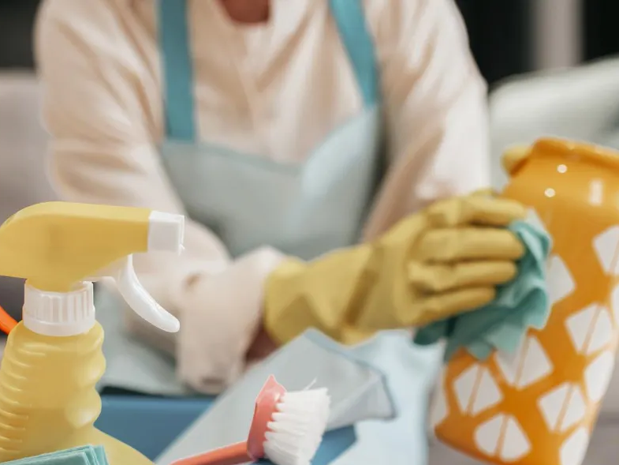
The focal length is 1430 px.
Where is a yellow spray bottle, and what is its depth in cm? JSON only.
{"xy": [69, 331], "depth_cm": 92.4}
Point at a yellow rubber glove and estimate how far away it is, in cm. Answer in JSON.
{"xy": [400, 272], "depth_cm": 129.7}
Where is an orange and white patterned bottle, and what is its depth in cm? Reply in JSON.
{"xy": [579, 326], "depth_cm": 115.1}
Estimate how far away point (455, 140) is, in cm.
165.8
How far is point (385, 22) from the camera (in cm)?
169.6
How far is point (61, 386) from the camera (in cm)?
93.1
